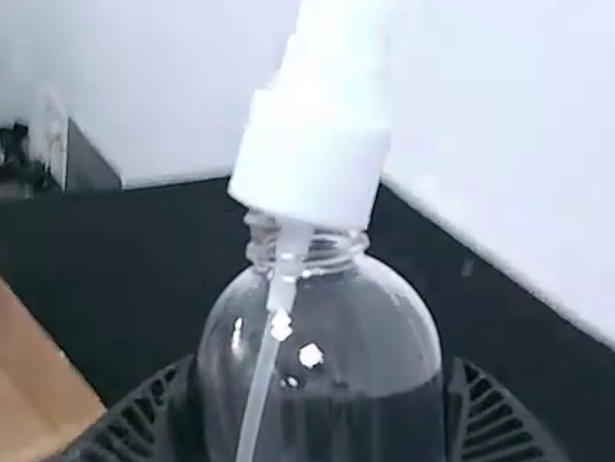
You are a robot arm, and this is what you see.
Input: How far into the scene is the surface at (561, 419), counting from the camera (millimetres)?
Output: 355
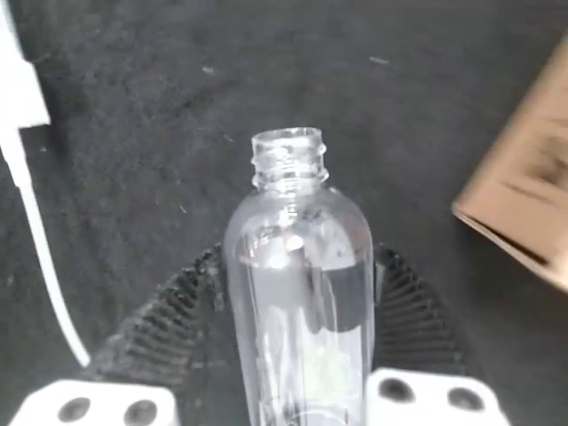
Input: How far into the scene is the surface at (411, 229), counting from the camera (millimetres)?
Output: 148
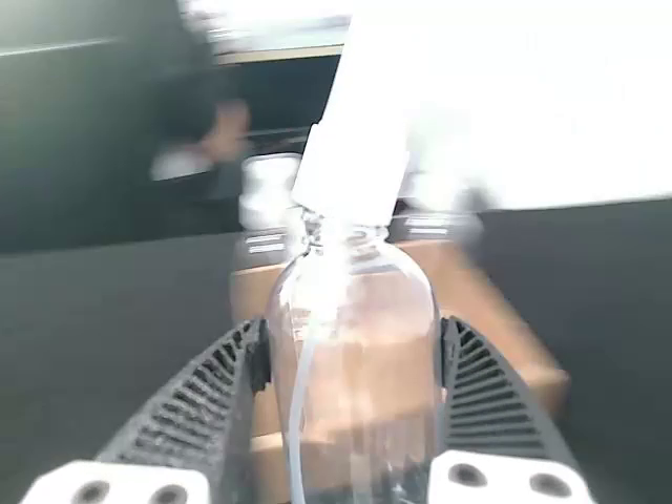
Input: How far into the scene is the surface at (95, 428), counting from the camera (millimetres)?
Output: 299
